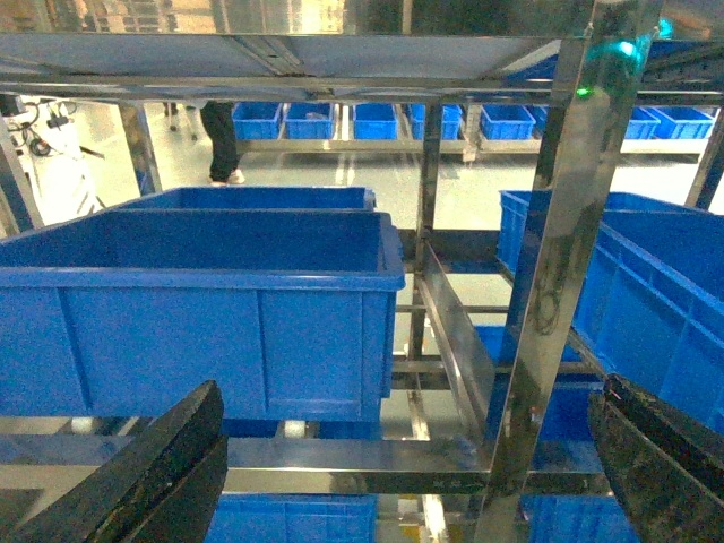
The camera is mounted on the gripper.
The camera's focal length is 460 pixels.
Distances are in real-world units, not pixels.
Can you estimate how far pixel (312,440) is from pixel (28,346)? Round it.
Answer: 0.30 m
Can you estimate how far pixel (668,492) is from pixel (541,324)? Round it.
Answer: 0.28 m
Can you estimate how far pixel (279,379) is from pixel (287,359)? Round it.
Answer: 0.03 m
If you measured from the camera, how much farther would pixel (287,359) be than pixel (541,324)? Round it.
Answer: 0.11 m
Which one is closer up, pixel (312,440) or pixel (668,492)?
Answer: Pixel (668,492)
